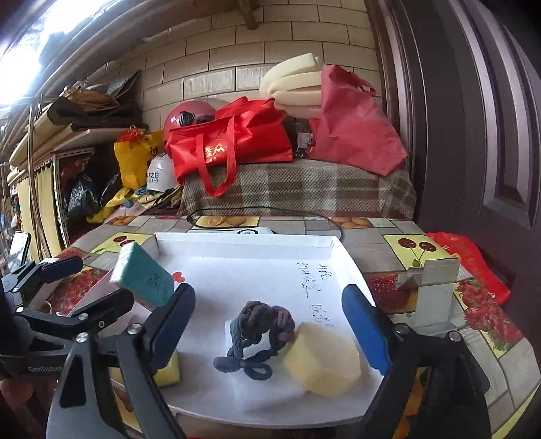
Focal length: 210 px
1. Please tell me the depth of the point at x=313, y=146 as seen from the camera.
About 63.8 cm
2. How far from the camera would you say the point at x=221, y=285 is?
About 25.5 cm
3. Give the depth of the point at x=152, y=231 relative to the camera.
About 44.8 cm
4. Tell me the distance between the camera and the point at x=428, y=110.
About 39.3 cm
